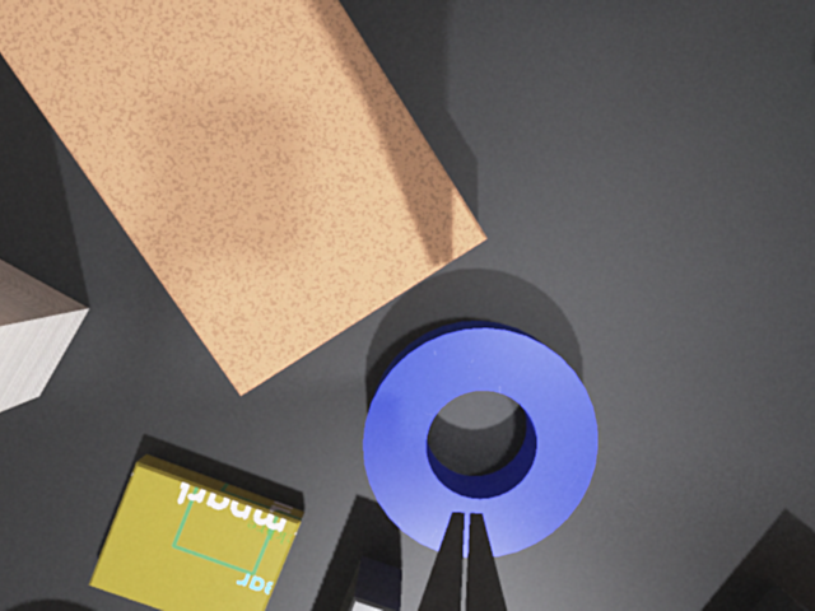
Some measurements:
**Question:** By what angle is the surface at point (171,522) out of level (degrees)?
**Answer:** 0 deg.

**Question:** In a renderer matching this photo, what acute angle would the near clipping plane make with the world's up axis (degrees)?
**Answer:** 84 deg.

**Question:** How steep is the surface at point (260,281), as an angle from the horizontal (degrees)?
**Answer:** 0 deg.

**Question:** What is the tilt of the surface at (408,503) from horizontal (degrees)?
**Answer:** 0 deg.

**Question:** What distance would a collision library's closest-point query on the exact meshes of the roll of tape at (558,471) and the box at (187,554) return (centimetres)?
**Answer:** 2.6 cm.

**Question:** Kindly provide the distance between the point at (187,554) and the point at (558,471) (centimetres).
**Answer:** 11.2 cm.

